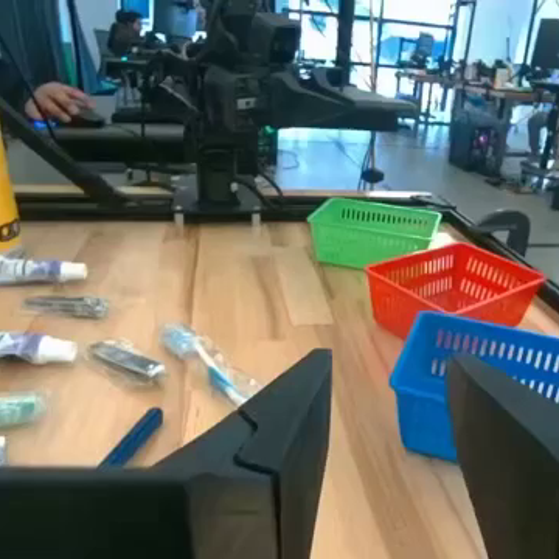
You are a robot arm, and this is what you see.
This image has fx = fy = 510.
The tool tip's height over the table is 18.8 centimeters.
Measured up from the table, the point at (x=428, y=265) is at 3.5 centimeters.
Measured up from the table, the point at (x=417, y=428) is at 3.1 centimeters.
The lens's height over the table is 25.1 centimeters.
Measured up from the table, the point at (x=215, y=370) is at 0.0 centimeters.
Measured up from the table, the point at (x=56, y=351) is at 1.5 centimeters.
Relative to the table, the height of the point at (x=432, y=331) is 4.5 centimeters.
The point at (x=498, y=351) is 4.1 centimeters above the table.
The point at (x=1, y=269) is 1.7 centimeters above the table.
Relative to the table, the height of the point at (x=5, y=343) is 2.1 centimeters.
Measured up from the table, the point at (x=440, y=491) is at 0.0 centimeters.
